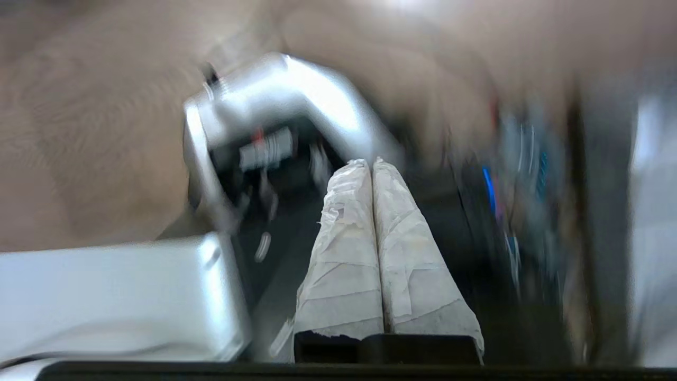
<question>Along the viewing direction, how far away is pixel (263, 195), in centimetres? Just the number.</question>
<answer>83</answer>
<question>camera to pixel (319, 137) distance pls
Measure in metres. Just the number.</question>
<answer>0.73</answer>
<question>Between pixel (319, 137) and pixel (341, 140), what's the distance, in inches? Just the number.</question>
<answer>2</answer>
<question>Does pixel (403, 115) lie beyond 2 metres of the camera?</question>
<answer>no</answer>
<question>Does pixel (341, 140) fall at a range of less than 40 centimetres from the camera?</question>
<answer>no</answer>
